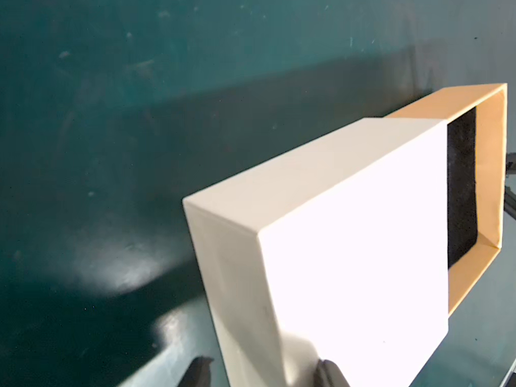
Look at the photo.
How far to go forward till I'm level with the box located at (317, 236) (millimeters)? Number only.
=> 9
Please state the horizontal and vertical adjustment that aligns the gripper's axis with the box located at (317, 236). Report lengths in millimeters.
=> right by 13; up by 39
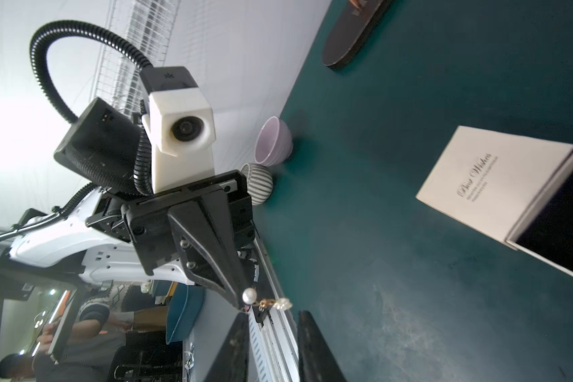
How far to go forward till I'm level with the purple bowl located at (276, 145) (millimeters)? Number only.
=> 443
